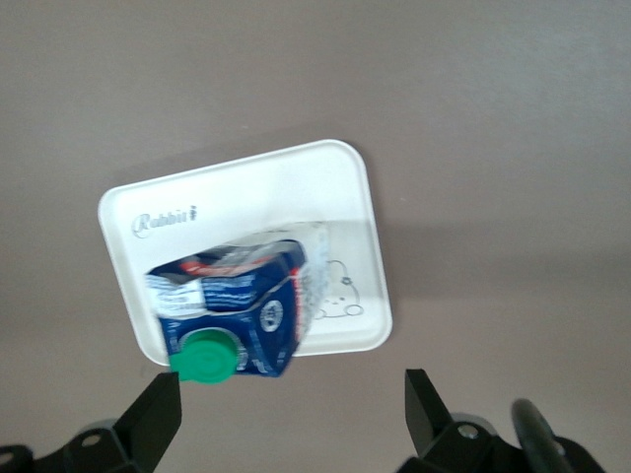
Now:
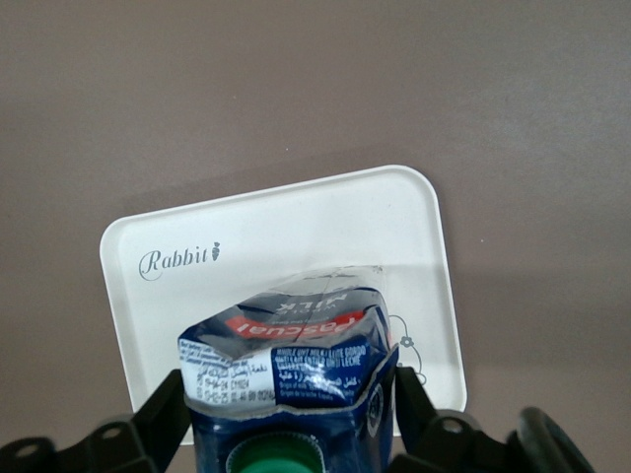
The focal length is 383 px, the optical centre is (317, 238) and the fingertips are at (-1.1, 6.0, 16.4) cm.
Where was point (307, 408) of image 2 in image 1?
[221, 312]
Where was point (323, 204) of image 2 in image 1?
[276, 173]
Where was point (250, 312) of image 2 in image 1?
[204, 259]
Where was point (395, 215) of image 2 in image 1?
[333, 180]
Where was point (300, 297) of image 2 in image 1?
[243, 247]
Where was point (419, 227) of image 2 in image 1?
[352, 189]
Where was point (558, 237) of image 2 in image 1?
[462, 196]
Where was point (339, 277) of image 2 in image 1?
[278, 232]
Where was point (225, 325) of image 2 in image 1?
[180, 267]
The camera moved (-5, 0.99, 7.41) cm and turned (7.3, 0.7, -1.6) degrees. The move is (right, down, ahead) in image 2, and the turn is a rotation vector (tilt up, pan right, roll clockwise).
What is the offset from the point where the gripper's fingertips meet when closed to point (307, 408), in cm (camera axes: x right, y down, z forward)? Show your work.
Same point in image 1: (221, 312)
Lens distortion: small
Corrected for the turn = (221, 312) rotated by (-7.3, -0.7, 1.6) degrees = (210, 362)
Shift in x = 210 − 307 = -97 px
Pixels from centre = 210 − 317 = -107 px
Depth = (focal length × move right − pixels from centre × move ahead) / shift = (383 × (-5) − (-107) × 7.41) / (-97) = (-1915 − (-792.87)) / (-97) = -1122.13 / (-97) = 11.6 cm
Right of the camera = (x − centre x) × depth / focal length = (307 − 317) × 11.6 / 383 = -0.3 cm
Down from the camera = (y − centre y) × depth / focal length = (408 − 238) × 11.6 / 383 = 5.1 cm
Offset = (right, down, depth) − fingertips = (-0.3, 5.1, 11.6) − (-1.1, 6.0, 16.4) = (0.8, -0.9, -4.8) cm
Would closing now pinch that exact spot? maybe
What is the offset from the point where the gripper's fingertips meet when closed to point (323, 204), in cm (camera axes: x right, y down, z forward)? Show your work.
Same point in image 1: (276, 173)
Lens distortion: small
Corrected for the turn = (276, 173) rotated by (-7.3, -0.7, 1.6) degrees = (273, 221)
Shift in x = 273 − 323 = -50 px
Pixels from centre = 273 − 317 = -44 px
Depth = (focal length × move right − pixels from centre × move ahead) / shift = (383 × (-5) − (-44) × 7.41) / (-50) = (-1915 − (-326.04)) / (-50) = -1588.96 / (-50) = 31.8 cm
Right of the camera = (x − centre x) × depth / focal length = (323 − 317) × 31.8 / 383 = 0.5 cm
Down from the camera = (y − centre y) × depth / focal length = (204 − 238) × 31.8 / 383 = -2.8 cm
Offset = (right, down, depth) − fingertips = (0.5, -2.8, 31.8) − (-1.1, 6.0, 16.4) = (1.6, -8.8, 15.4) cm
Would closing now pinch that exact spot? no
